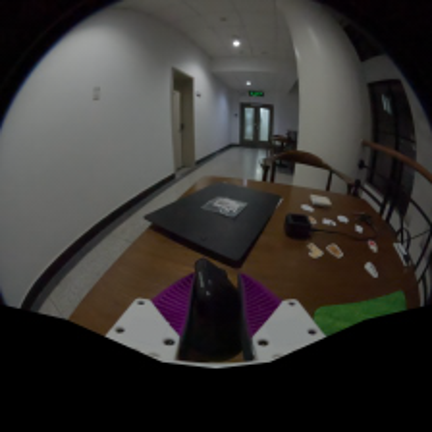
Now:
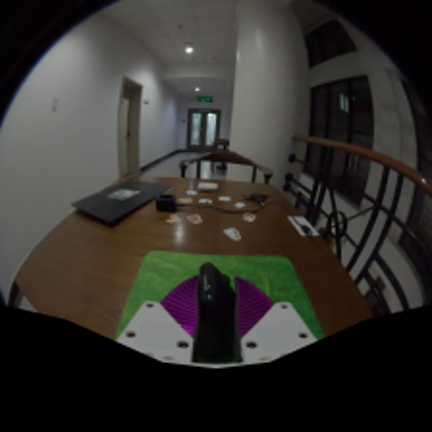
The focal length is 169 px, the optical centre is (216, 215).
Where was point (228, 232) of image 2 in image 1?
[367, 268]
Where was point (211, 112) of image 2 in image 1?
[263, 107]
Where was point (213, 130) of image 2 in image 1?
[266, 125]
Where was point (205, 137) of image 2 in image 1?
[259, 132]
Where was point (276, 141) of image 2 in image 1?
[348, 145]
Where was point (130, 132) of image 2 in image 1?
[183, 125]
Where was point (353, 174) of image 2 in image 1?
[401, 181]
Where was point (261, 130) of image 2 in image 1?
[333, 131]
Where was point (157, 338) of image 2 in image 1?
on the gripper
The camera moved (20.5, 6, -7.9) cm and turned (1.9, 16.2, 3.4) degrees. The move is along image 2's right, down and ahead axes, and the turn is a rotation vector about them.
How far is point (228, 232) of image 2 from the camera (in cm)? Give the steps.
Match in image 1: (367, 268)
Lens distortion: too large to triangulate
Estimated depth: about 35.6 cm
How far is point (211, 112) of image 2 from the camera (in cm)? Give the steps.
Match in image 1: (263, 107)
Lens distortion: too large to triangulate
Estimated depth: about 584.0 cm
